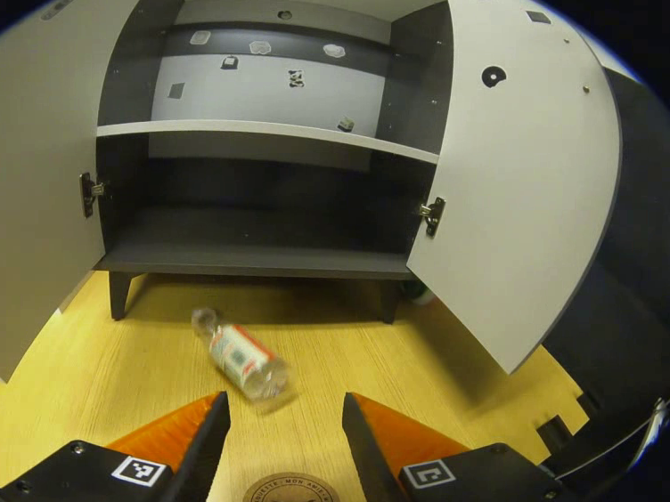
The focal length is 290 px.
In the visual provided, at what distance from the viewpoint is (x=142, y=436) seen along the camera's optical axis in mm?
70

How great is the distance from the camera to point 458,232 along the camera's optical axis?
12.45 inches

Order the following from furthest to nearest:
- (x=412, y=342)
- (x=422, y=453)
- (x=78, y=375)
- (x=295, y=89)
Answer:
(x=295, y=89) > (x=412, y=342) > (x=78, y=375) > (x=422, y=453)

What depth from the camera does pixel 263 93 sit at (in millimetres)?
476

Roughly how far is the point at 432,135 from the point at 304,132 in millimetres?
213

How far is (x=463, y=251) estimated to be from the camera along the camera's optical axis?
0.307 metres

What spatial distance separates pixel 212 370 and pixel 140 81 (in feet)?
1.783

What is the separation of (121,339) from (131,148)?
1.116ft

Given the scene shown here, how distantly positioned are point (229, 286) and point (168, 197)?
0.246 metres

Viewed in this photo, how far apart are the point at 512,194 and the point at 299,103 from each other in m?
0.448

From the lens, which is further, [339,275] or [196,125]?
[339,275]

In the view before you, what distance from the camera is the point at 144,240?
330 millimetres

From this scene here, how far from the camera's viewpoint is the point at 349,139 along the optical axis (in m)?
0.303

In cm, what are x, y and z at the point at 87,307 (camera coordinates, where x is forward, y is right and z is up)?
(32.8, -40.2, -9.6)

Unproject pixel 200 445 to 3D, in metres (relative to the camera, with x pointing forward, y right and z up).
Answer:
(0.075, -0.048, -0.084)

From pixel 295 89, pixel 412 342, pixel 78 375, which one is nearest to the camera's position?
pixel 78 375

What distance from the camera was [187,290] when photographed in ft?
1.418

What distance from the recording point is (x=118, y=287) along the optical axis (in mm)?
320

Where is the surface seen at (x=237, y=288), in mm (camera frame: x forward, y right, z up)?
(467, -168, -73)

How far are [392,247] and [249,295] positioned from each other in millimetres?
253

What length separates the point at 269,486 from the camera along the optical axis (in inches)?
6.97

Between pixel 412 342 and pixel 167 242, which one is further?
pixel 412 342

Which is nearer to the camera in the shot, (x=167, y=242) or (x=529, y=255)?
(x=529, y=255)
